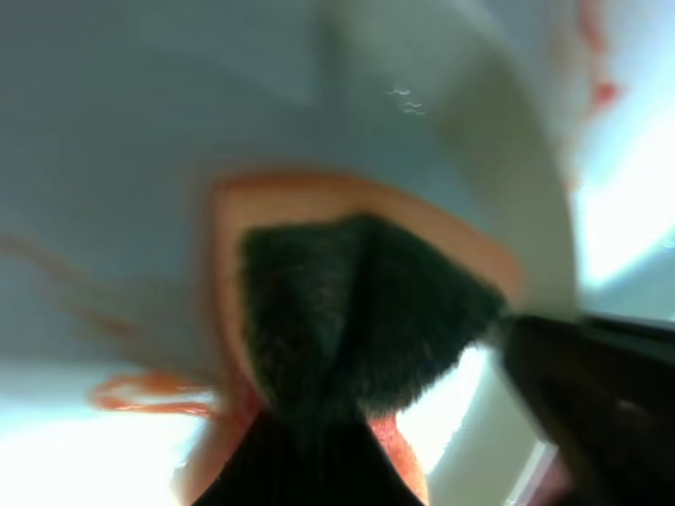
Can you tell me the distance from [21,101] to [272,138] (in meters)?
0.046

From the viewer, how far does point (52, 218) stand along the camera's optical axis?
7.9cm

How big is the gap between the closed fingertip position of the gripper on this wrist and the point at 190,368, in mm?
30

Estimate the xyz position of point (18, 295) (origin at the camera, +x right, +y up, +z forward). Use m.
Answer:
(-0.060, -0.008, 0.081)

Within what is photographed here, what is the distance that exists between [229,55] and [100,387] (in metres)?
0.074

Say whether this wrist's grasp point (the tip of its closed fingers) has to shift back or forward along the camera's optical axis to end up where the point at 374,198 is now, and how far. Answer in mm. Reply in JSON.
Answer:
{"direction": "forward", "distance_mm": 20}

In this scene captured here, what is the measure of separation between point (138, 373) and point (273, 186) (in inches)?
2.04

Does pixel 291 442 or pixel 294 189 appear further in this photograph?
pixel 294 189

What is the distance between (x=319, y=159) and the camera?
10.5cm

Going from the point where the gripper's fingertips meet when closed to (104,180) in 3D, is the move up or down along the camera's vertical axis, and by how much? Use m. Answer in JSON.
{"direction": "up", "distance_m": 0.047}

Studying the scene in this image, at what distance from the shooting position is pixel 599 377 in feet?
0.320

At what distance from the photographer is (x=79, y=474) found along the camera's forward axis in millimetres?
101

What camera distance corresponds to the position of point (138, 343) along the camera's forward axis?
0.098m

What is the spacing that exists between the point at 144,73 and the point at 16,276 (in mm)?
44

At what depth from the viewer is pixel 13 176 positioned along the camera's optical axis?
7.4 cm

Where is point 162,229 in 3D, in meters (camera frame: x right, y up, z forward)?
(-0.037, 0.005, 0.094)

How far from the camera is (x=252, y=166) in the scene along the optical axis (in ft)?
0.320

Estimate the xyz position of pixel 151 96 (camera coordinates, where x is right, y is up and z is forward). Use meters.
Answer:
(-0.034, 0.029, 0.081)

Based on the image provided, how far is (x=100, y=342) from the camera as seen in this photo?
0.093 metres

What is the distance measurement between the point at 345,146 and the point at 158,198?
0.043 m

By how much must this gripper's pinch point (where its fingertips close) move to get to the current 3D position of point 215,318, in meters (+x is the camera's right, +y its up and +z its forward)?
(-0.021, 0.019, 0.009)

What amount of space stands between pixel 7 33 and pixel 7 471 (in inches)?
3.41

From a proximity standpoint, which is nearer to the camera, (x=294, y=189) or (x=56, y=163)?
(x=56, y=163)

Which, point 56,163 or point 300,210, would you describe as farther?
point 300,210

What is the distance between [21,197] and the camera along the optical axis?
0.075 meters
